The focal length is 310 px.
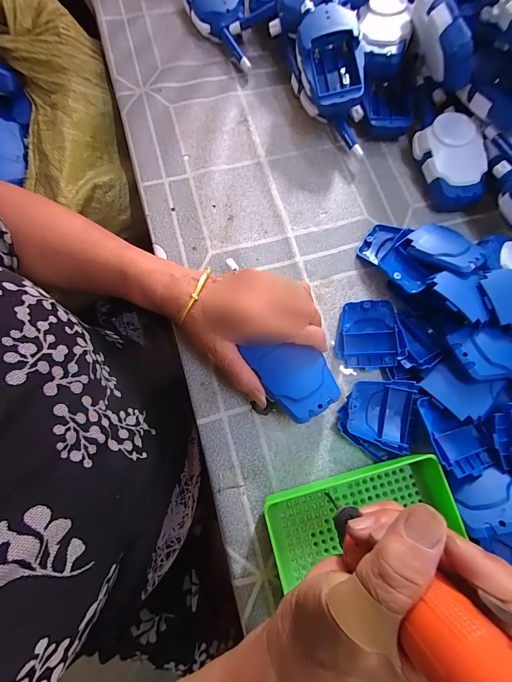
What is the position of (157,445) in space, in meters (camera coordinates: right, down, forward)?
(-0.091, 0.099, 0.284)

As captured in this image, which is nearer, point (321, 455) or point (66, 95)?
point (321, 455)

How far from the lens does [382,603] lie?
11.6 centimetres

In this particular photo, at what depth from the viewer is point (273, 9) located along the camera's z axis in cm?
35.4

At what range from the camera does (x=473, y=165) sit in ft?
1.016

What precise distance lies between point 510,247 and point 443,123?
0.149 metres

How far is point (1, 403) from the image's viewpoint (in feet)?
0.558

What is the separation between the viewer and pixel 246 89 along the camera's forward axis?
38.3 centimetres

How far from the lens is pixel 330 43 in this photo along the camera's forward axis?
1.041ft

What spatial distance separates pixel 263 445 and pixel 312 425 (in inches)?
1.96

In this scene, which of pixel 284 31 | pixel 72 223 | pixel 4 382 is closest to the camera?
pixel 4 382

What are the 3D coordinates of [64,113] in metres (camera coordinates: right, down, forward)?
(-0.220, -0.261, 0.365)

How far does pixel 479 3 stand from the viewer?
0.315m

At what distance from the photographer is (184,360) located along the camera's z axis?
11.65 inches

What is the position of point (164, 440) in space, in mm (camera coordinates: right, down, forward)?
(-89, 99, 296)

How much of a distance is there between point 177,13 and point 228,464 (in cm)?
55.5

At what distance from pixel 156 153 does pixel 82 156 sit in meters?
0.096

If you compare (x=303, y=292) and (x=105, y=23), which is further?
(x=105, y=23)

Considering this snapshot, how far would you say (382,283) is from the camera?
313mm

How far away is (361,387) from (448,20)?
0.333 m

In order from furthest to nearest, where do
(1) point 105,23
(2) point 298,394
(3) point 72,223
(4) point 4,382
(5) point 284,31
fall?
(1) point 105,23 > (5) point 284,31 > (3) point 72,223 > (2) point 298,394 > (4) point 4,382

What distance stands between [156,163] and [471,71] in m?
0.332

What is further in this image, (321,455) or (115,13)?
(115,13)
